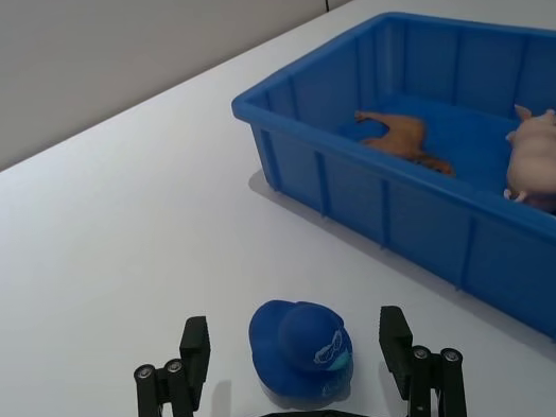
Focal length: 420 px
Measure the spot at (x=126, y=98) to the spot at (x=68, y=353), straight line. [inches] Tell me briefly.
Just about 12.1 in.
I'm wondering how far the spot at (x=319, y=93) is from the spot at (x=61, y=27). [inches] Tell me briefly.
I get 10.5 in.
In terms of distance from the camera, does the spot at (x=288, y=206) exceed the spot at (x=61, y=27)? Reply YES or NO.
NO
Range to the spot at (x=319, y=93), in inches? Tell me briefly.
12.3 in or so.
How far is the spot at (x=70, y=100) from the spot at (x=288, y=206), in inches? Tell me briefly.
About 10.9 in, straight-line.
